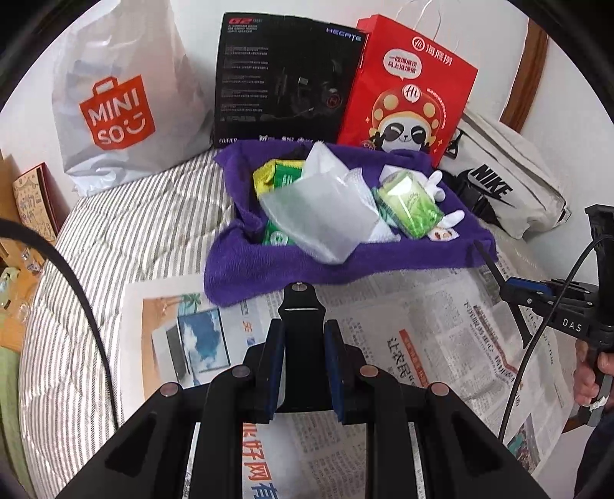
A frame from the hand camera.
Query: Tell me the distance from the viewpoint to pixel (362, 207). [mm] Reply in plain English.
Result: The camera sees pixel (362, 207) at a depth of 239 millimetres.
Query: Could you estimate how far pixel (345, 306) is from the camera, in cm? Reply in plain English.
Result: From the lens, pixel (345, 306) is about 20.0 centimetres away.
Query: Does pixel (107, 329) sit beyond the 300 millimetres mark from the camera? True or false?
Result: false
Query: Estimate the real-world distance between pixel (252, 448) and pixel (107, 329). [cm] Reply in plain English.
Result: The segment joining pixel (252, 448) and pixel (107, 329) has a length of 15.1 centimetres.
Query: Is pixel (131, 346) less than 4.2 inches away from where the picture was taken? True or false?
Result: false
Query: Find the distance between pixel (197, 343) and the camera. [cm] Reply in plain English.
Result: From the lens, pixel (197, 343) is about 15.8 centimetres away.
